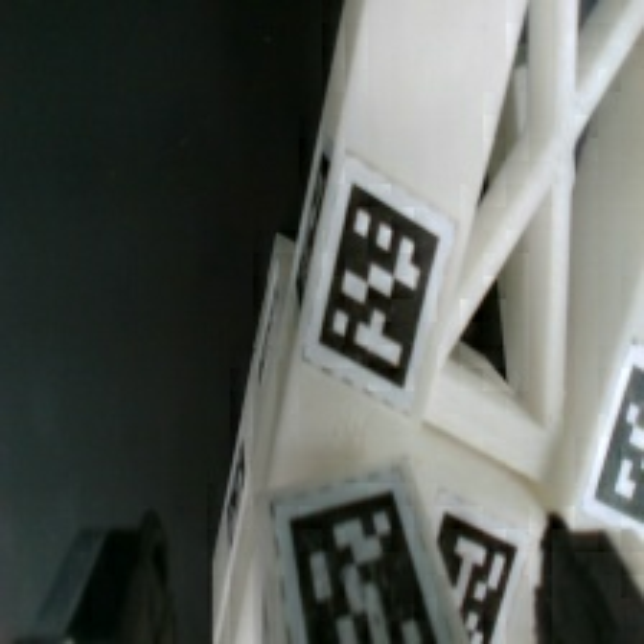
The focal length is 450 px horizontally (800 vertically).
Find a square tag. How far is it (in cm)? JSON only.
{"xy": [369, 311], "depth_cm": 9.9}
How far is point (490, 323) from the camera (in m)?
0.21
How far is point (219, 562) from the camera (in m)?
0.20
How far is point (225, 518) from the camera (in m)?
0.20
